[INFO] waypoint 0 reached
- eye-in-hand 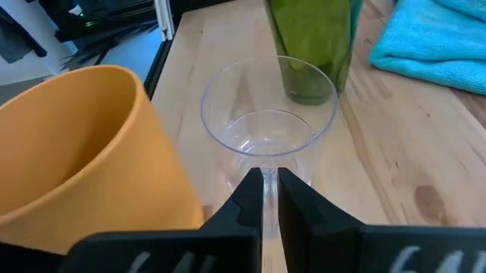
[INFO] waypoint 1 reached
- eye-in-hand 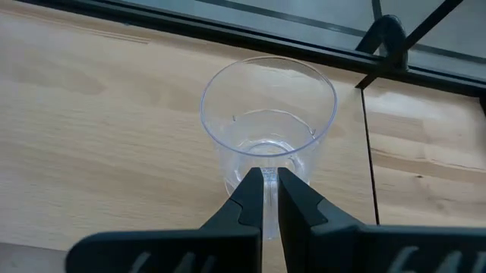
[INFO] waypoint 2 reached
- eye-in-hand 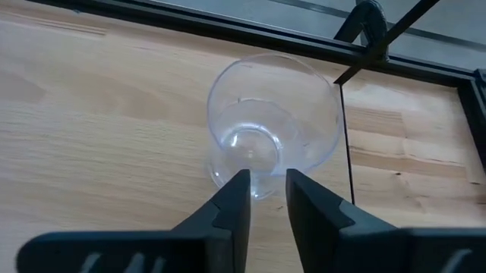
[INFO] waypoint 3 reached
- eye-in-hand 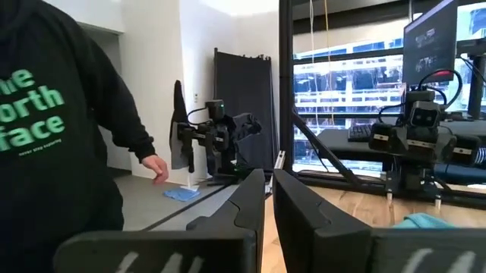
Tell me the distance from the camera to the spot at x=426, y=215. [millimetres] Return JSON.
{"answer_mm": 526}
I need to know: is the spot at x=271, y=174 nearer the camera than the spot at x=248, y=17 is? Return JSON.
{"answer": true}
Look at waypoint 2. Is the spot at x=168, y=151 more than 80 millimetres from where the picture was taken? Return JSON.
{"answer": true}
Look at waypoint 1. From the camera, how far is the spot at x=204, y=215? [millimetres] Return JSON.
{"answer_mm": 193}
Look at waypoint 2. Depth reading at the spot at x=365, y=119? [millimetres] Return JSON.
{"answer_mm": 314}
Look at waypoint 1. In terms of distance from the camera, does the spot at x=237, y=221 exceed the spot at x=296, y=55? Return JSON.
{"answer": false}
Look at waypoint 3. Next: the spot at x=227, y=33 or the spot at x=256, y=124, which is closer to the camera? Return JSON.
{"answer": "spot at x=256, y=124"}
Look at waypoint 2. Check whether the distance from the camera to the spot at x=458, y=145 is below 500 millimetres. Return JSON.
{"answer": true}
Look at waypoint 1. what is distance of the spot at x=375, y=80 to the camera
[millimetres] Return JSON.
{"answer_mm": 364}
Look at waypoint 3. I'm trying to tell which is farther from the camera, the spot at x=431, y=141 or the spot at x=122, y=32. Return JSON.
{"answer": "spot at x=122, y=32"}
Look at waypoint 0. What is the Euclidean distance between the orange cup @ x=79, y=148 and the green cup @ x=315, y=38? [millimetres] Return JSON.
{"answer_mm": 186}
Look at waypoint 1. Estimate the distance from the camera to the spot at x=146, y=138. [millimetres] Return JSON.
{"answer_mm": 218}
